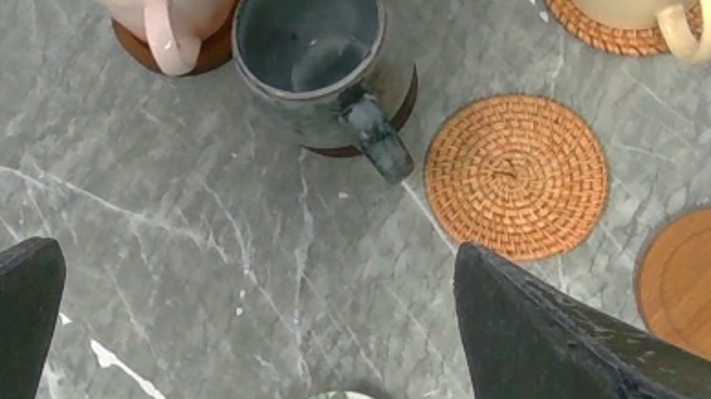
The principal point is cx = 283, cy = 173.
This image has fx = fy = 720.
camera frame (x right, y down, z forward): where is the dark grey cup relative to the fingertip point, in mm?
(15, -114, 264)
